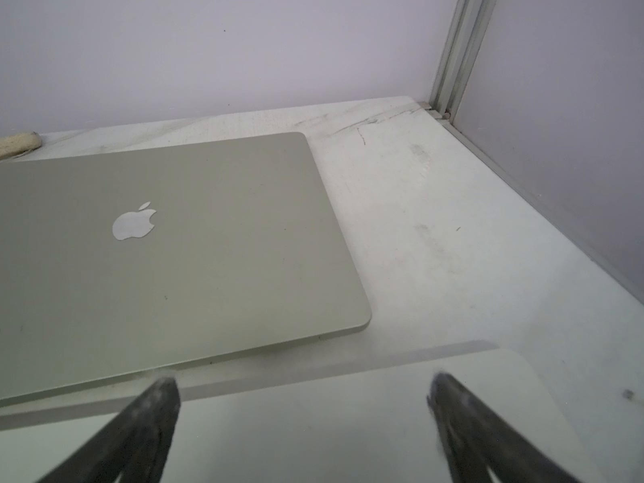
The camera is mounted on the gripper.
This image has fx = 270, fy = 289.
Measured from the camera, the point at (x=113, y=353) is 13.5 centimetres away.
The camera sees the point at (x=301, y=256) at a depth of 18.8 centimetres.
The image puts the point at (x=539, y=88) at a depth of 30.7 centimetres.
